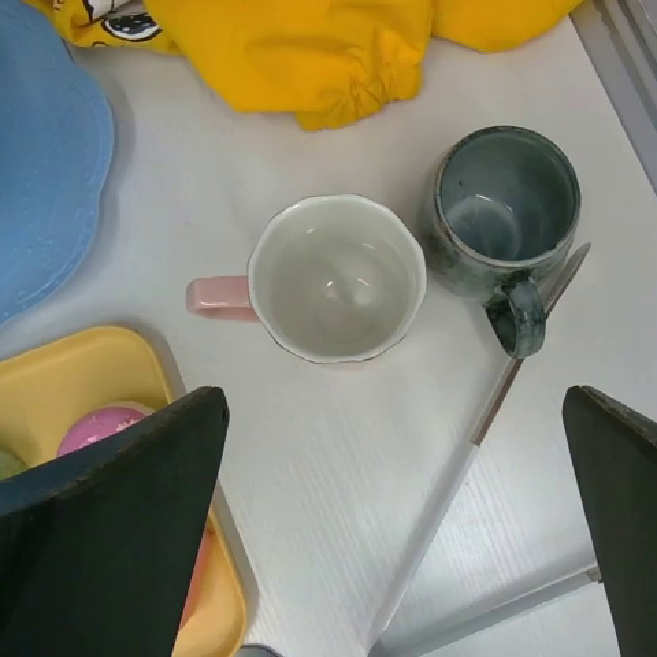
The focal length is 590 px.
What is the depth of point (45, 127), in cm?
38.5
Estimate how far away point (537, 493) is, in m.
0.380
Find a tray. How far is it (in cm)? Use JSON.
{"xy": [8, 407], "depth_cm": 36.7}
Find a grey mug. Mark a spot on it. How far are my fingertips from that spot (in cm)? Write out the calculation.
Where the fingertips would meet: pixel (393, 397), depth ≈ 15.0 cm
Grey mug: pixel (501, 215), depth ≈ 39.2 cm
Ahead = object depth − fingertip depth = 39.2 − 15.0 = 24.2 cm
Right of the fingertips ≈ 6.9 cm
Down from the fingertips ≈ -9.3 cm
Total distance = √(ahead² + right² + down²) = √(24.2² + 6.9² + (-9.3)²) = 26.8 cm
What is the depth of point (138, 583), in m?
0.100
